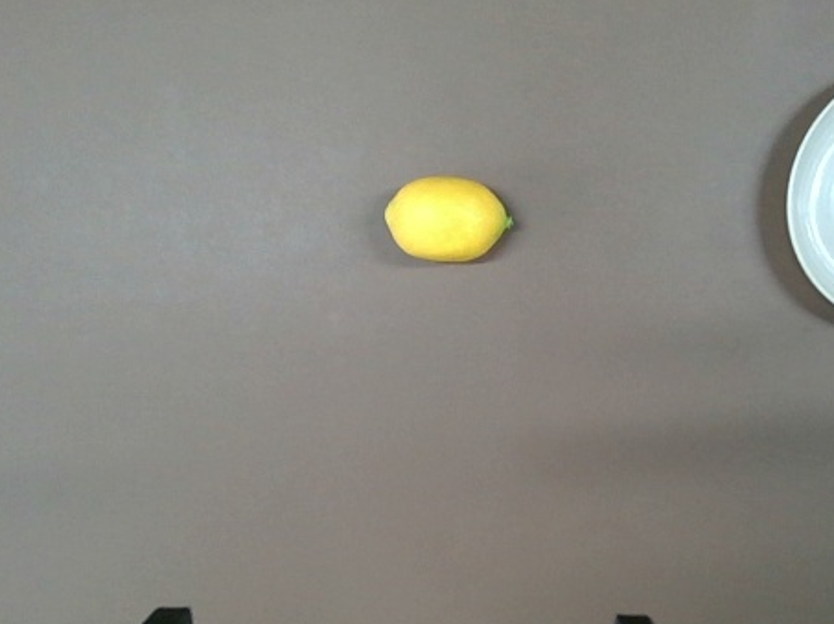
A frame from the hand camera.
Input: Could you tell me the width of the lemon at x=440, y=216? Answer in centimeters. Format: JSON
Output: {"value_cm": 5.9}
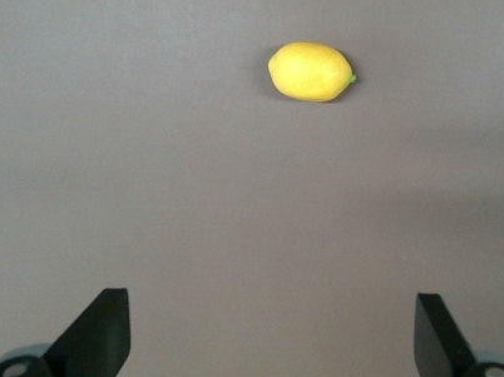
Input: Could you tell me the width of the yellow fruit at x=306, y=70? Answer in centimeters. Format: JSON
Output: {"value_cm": 6.0}
